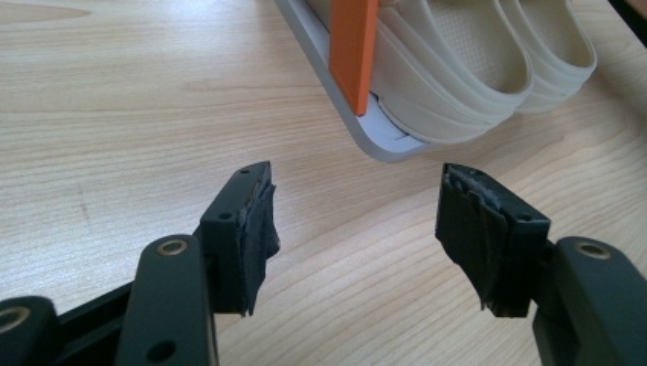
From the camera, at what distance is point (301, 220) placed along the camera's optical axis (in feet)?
0.568

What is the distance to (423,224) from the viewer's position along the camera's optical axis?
0.662ft

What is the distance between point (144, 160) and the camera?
15.5 cm

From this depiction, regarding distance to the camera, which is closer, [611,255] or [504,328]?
[611,255]

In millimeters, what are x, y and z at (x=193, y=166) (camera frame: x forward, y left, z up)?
(163, 64, 8)

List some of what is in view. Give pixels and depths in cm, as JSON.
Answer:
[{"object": "orange post", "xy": [354, 52], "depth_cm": 18.4}]

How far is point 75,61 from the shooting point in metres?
0.162

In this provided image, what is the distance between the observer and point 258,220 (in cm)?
8.8

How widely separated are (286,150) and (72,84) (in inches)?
4.22

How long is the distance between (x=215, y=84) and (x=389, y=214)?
12.5 centimetres

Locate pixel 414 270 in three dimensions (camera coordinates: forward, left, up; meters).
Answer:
(0.186, -0.051, -0.049)

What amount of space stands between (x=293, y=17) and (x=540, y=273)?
0.687 ft

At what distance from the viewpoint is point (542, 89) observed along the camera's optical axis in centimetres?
22.7

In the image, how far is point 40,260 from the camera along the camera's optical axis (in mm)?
126

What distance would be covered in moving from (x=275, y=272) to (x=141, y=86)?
11.7 centimetres

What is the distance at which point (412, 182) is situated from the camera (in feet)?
0.695

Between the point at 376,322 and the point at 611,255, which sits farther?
the point at 376,322

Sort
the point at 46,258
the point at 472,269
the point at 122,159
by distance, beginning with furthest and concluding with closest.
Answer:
1. the point at 122,159
2. the point at 46,258
3. the point at 472,269
